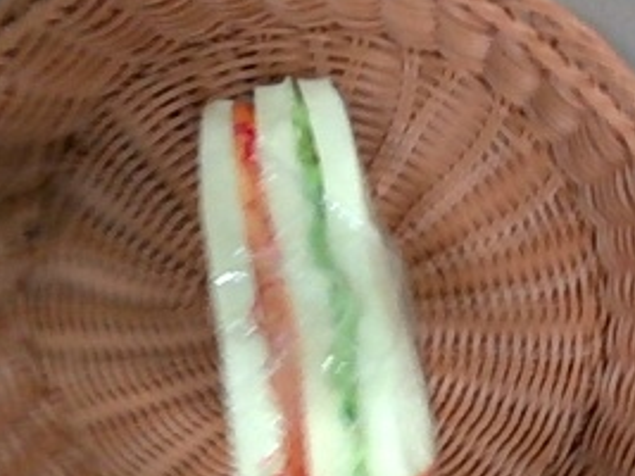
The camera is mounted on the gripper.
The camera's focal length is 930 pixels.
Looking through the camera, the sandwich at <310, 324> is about 26.7 cm away.
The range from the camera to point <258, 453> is 25.3 cm.
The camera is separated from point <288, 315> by 26.9 cm.
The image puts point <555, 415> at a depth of 34.5 cm.
